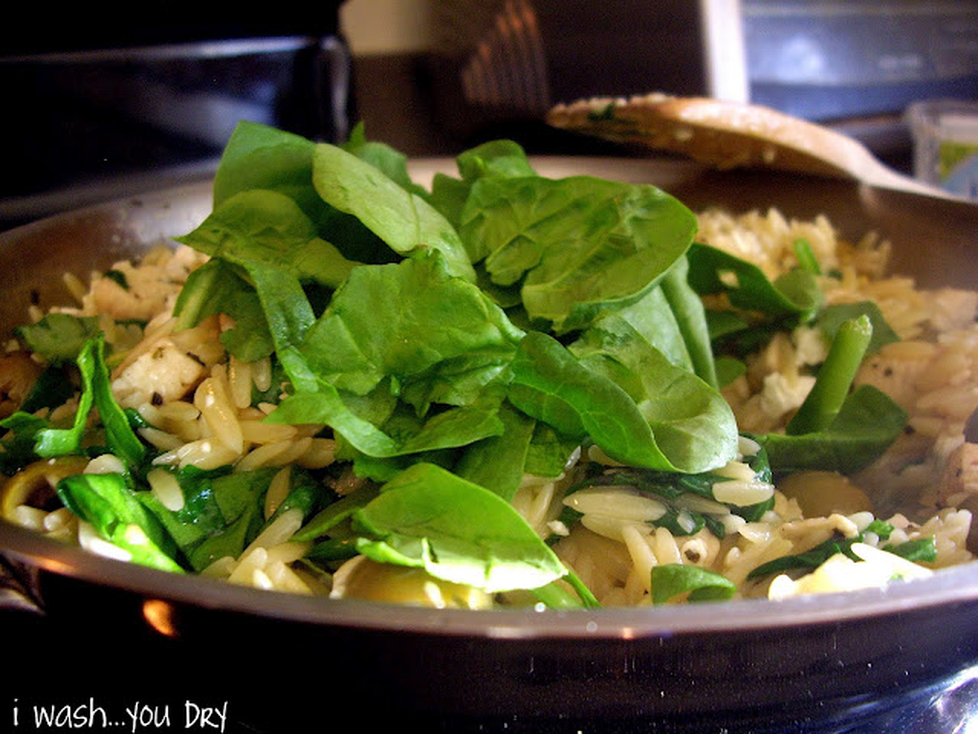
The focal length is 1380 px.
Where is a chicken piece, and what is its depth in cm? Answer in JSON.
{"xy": [144, 285], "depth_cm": 41.0}
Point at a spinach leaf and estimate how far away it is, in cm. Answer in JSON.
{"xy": [575, 240], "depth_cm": 36.2}
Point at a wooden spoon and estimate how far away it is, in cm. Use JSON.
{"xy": [729, 136], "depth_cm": 46.9}
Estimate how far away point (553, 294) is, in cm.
35.0
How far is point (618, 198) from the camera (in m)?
0.364
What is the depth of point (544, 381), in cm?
32.6
